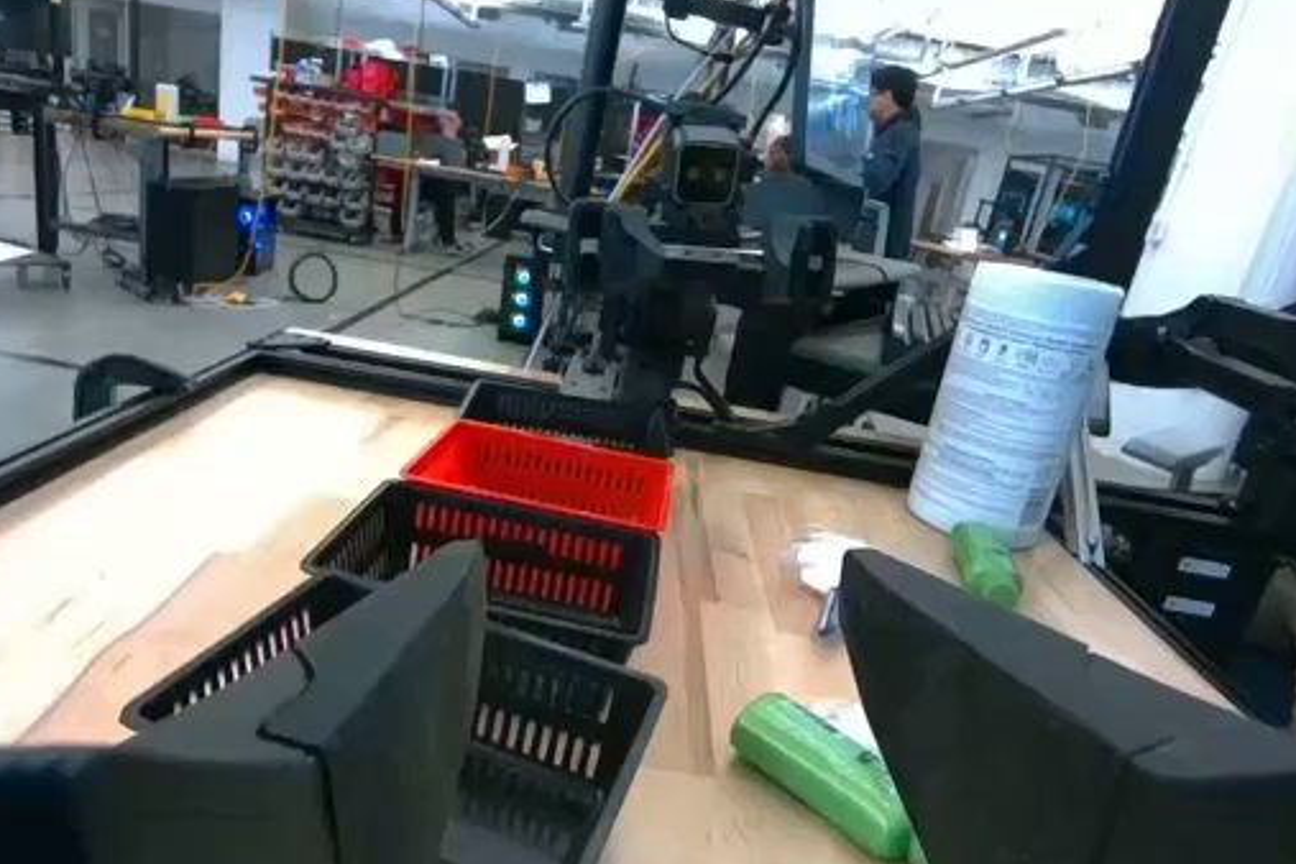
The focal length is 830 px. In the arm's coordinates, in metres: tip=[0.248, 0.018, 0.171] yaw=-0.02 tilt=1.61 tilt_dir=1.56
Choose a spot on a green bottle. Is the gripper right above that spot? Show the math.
Green bottle: pixel (791, 745)
Going straight down, the gripper lands: below the picture
Offset right in the picture ≈ 0.096 m
Offset up in the picture ≈ 0.176 m
Picture right, in the arm's axes = (cos(yaw), sin(yaw)) = (cos(-0.02), sin(-0.02)) = (1.000, -0.020)
Picture up, in the arm's axes = (-sin(yaw), cos(yaw)) = (0.020, 1.000)
Move = offset right × picture right + offset up × picture up = 0.096 × (1.000, -0.020) + 0.176 × (0.020, 1.000) = (0.100, 0.174) m
Target = tip + move = (0.248, 0.018) + (0.100, 0.174) = (0.348, 0.192) m
Length of the move = √(0.100² + 0.174²) = 0.201 m
Lined up (within 0.02 m)? 0.201 ≥ 0.02, so no
